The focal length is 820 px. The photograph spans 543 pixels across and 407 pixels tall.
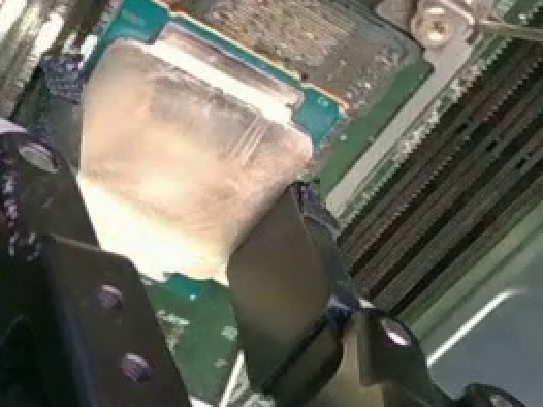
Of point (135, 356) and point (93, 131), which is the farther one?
point (93, 131)

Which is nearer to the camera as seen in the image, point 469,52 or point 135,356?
point 135,356

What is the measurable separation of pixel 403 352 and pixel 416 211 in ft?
0.365

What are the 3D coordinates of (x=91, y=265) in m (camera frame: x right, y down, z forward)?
(-0.020, 0.007, 0.089)

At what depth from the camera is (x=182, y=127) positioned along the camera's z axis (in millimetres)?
142

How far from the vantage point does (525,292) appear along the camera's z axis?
0.239 meters

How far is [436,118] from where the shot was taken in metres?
0.216

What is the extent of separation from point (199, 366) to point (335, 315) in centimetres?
13.6

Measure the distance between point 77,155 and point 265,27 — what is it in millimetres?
81

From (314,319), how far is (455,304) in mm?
130

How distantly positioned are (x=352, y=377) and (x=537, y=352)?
0.127m

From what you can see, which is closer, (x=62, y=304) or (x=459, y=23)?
(x=62, y=304)

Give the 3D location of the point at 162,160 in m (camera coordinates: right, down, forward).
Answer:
(-0.020, -0.008, 0.145)

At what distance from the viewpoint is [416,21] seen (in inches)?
7.66

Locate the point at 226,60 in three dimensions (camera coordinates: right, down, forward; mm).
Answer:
(-8, -24, 141)

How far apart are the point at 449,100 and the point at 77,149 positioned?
11.6cm

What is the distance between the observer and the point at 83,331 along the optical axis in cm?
7.7

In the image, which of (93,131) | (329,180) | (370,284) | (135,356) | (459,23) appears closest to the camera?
(135,356)

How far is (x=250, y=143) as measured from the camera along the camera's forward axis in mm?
147

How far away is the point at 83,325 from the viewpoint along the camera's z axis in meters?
0.078

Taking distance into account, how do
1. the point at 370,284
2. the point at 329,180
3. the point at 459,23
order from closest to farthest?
1. the point at 459,23
2. the point at 329,180
3. the point at 370,284

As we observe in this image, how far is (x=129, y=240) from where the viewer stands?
0.154m

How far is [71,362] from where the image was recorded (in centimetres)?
7.4
